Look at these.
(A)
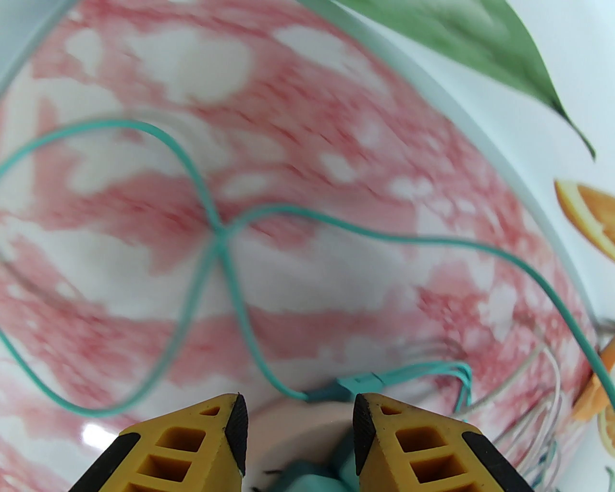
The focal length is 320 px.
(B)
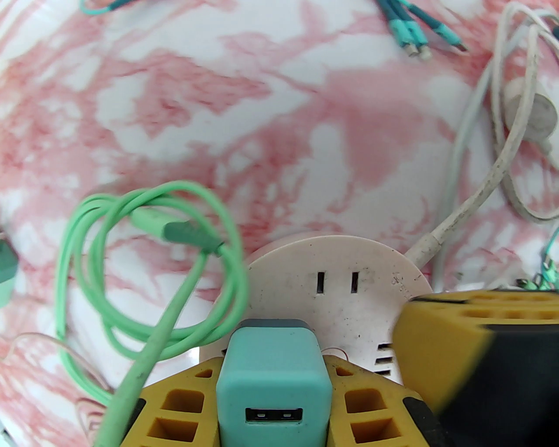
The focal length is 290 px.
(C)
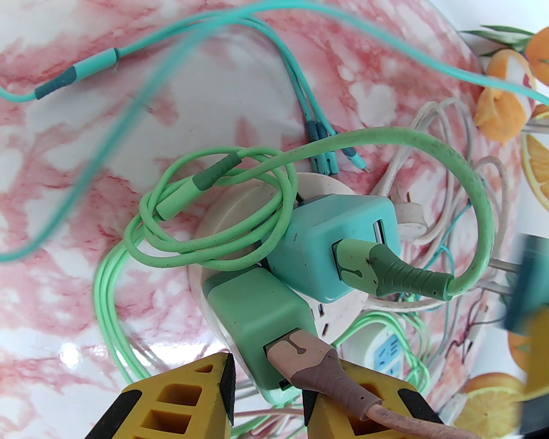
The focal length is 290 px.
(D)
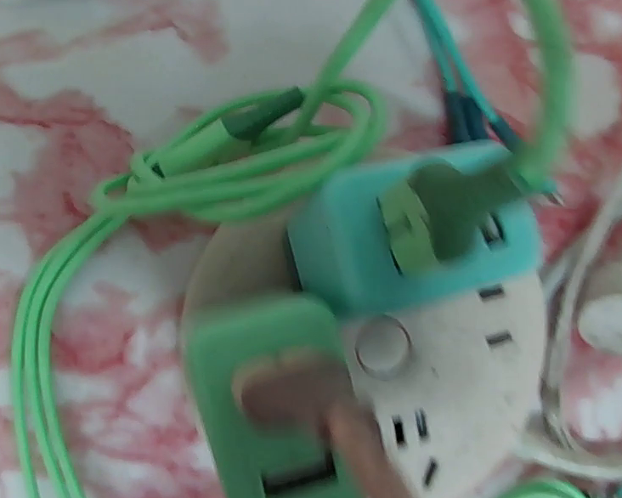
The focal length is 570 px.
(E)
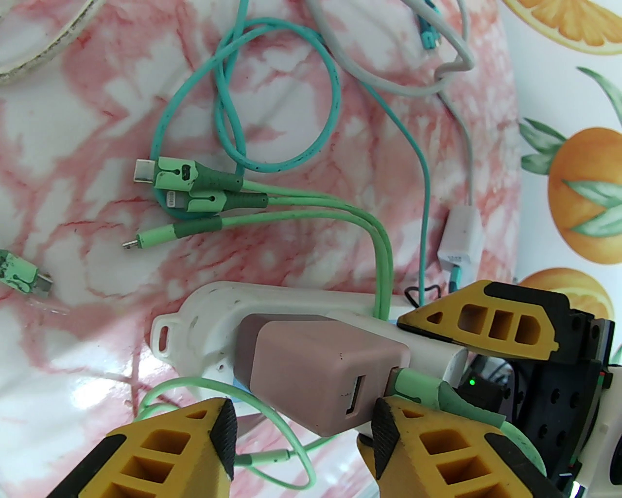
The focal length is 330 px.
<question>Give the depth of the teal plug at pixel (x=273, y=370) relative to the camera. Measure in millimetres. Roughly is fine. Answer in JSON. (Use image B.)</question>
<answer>{"answer_mm": 57}</answer>
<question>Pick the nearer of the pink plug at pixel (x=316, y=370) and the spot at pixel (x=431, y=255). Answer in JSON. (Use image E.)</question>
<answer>{"answer": "pink plug at pixel (x=316, y=370)"}</answer>
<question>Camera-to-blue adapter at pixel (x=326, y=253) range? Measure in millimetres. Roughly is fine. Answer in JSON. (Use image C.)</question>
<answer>{"answer_mm": 84}</answer>
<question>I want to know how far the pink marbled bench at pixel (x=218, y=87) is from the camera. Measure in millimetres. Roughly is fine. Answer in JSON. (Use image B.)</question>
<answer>{"answer_mm": 122}</answer>
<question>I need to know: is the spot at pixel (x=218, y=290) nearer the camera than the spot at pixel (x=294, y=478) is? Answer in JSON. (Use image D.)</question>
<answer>{"answer": false}</answer>
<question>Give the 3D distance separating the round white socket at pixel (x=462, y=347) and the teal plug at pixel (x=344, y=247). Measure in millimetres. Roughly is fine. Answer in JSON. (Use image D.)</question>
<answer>{"answer_mm": 67}</answer>
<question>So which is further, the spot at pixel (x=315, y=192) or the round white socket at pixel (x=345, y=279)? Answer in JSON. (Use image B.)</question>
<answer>{"answer": "spot at pixel (x=315, y=192)"}</answer>
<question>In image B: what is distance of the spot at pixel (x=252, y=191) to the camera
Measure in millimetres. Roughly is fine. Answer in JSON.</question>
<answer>{"answer_mm": 128}</answer>
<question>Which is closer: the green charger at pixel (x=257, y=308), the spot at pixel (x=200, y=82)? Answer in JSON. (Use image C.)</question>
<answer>{"answer": "green charger at pixel (x=257, y=308)"}</answer>
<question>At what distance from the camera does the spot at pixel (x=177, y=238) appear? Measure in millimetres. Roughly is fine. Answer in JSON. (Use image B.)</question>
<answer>{"answer_mm": 93}</answer>
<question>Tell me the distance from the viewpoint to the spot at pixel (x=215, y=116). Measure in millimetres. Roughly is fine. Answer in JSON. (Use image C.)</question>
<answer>{"answer_mm": 134}</answer>
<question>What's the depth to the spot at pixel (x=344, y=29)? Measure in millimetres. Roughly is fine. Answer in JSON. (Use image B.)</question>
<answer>{"answer_mm": 115}</answer>
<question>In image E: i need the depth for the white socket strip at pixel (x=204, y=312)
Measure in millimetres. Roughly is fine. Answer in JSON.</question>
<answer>{"answer_mm": 110}</answer>
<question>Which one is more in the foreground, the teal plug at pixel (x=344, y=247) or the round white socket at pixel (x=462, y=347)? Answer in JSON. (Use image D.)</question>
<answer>{"answer": "teal plug"}</answer>
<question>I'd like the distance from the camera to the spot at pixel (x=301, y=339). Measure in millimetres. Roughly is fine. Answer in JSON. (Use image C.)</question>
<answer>{"answer_mm": 75}</answer>
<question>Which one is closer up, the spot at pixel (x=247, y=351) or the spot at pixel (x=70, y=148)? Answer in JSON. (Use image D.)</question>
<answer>{"answer": "spot at pixel (x=247, y=351)"}</answer>
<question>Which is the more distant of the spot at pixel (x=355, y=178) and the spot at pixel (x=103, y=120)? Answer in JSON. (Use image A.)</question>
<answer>{"answer": "spot at pixel (x=355, y=178)"}</answer>
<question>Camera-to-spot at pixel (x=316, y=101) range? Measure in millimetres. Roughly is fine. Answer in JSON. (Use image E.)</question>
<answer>{"answer_mm": 148}</answer>
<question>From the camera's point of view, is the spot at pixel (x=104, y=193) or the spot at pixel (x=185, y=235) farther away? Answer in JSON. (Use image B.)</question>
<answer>{"answer": "spot at pixel (x=104, y=193)"}</answer>
